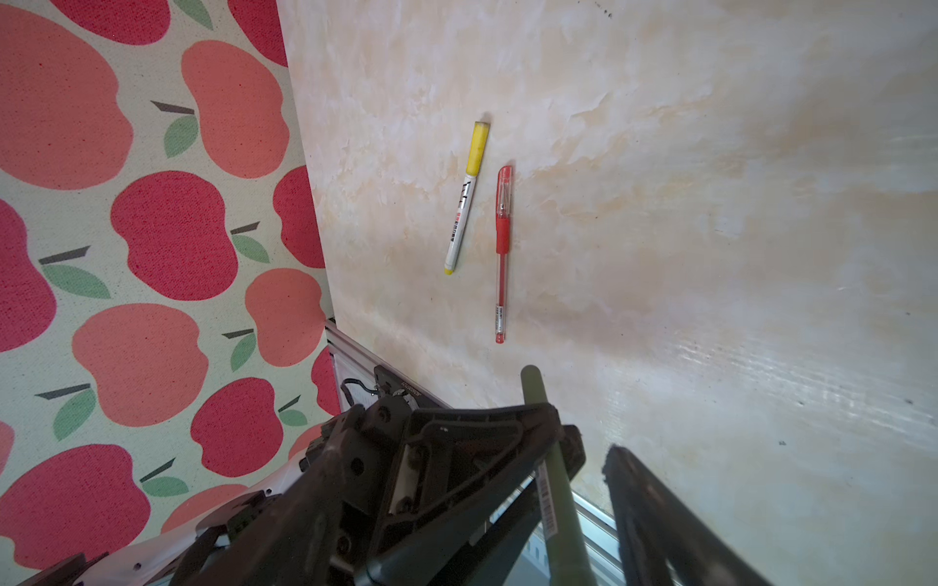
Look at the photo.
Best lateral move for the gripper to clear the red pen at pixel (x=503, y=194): left.
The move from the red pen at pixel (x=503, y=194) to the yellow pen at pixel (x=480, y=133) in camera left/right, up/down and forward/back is 2 centimeters left, 5 centimeters up and 0 centimeters forward.
